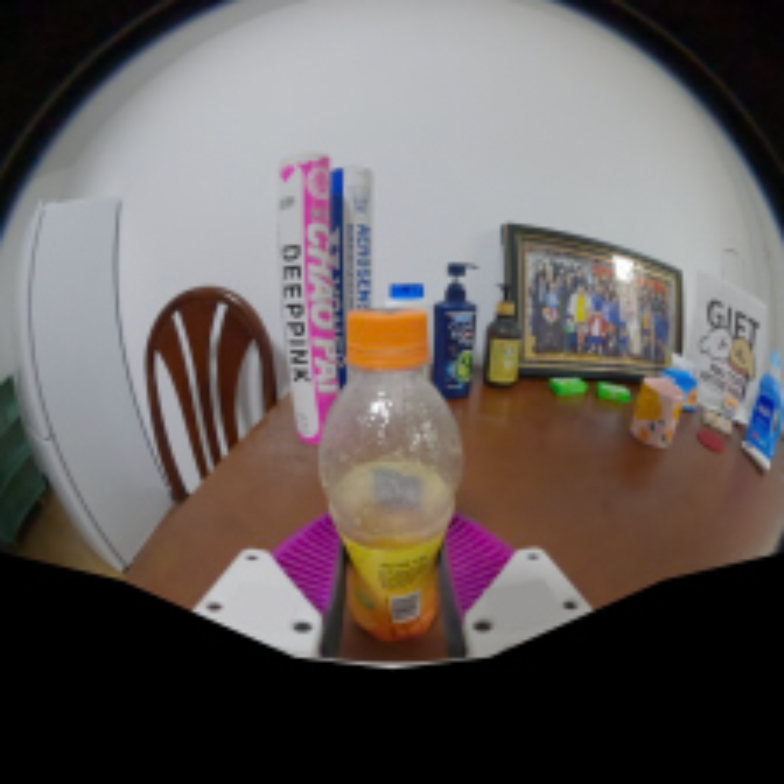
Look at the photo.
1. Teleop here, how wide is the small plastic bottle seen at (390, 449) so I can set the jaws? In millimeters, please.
51 mm
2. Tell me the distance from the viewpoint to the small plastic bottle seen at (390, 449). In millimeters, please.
101 mm
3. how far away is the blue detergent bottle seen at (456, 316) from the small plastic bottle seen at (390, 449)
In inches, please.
17.2 in
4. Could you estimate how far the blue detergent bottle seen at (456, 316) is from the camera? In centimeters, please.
49.9 cm
